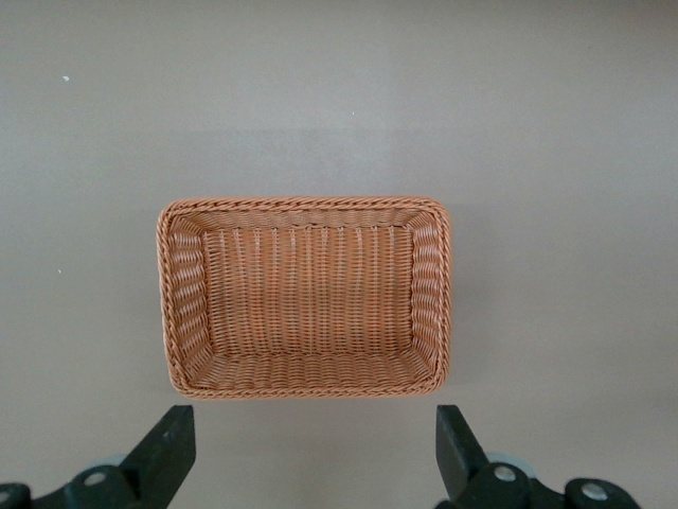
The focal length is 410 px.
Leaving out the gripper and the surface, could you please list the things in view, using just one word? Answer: Basket
Is the surface at [31, 401] more remote from the camera than the surface at [168, 286]? Reply YES or NO. Answer: YES.
So how far is the surface at [591, 93] from the brown basket near [307, 209] (inches)? Round it. Answer: 16 in.
What is the distance between the camera and the surface at [591, 93] (inches)? Round it. Answer: 21 in.
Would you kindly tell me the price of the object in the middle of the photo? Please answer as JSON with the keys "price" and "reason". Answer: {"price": null, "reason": "I can't tell the price from the photo."}
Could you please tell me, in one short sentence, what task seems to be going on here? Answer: A gripper is open over a flat surface, perhaps about to pick something up or put something down, though the exact task isn't clear.
Could you estimate how far the brown basket near [307, 209] is from the camera (inches)? Round it. Answer: 19 in.
